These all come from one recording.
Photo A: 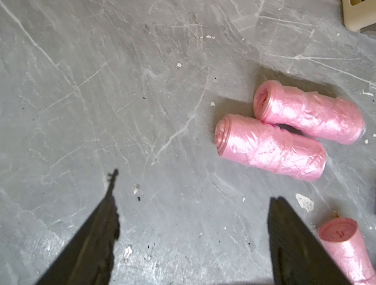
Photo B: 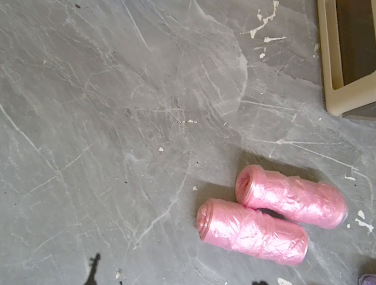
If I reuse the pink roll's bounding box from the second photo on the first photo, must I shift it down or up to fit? up
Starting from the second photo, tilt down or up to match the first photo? down
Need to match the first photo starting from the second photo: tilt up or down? down
